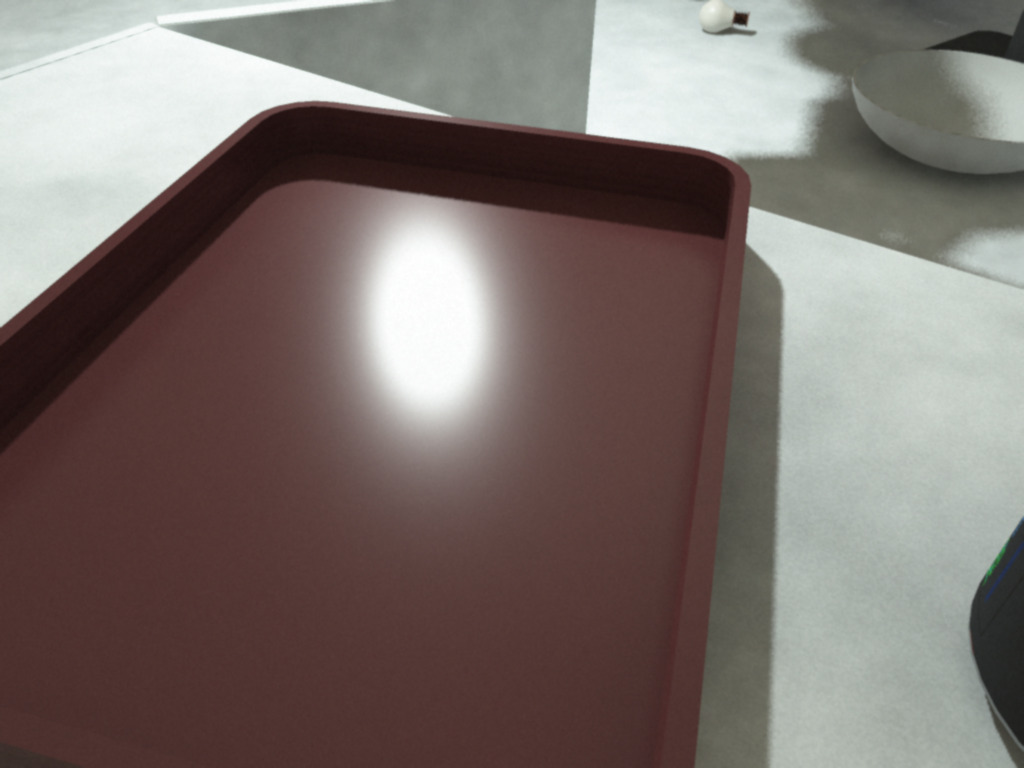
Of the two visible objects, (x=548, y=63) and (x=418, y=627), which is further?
(x=548, y=63)

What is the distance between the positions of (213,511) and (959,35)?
1.05 meters

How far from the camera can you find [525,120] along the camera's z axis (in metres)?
0.53

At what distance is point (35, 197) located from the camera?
11.28 inches

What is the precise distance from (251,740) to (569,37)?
464 millimetres

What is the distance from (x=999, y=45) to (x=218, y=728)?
1.04m

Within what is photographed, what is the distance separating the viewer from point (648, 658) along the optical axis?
15.6 centimetres

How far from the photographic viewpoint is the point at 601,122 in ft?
2.50

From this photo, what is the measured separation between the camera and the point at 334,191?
0.940ft

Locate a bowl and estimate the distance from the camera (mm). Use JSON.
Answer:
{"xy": [946, 105], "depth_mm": 770}

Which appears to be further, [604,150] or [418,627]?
[604,150]

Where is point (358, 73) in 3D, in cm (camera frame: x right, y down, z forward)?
(-8.7, -17.6, 47.2)

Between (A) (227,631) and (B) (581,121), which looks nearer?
(A) (227,631)

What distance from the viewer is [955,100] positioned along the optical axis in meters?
0.77

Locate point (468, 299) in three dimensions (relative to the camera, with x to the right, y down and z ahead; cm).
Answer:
(-1.3, -2.4, 24.0)

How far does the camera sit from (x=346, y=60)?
0.47 meters

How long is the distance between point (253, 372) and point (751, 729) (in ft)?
0.47

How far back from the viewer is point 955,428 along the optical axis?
0.681 ft
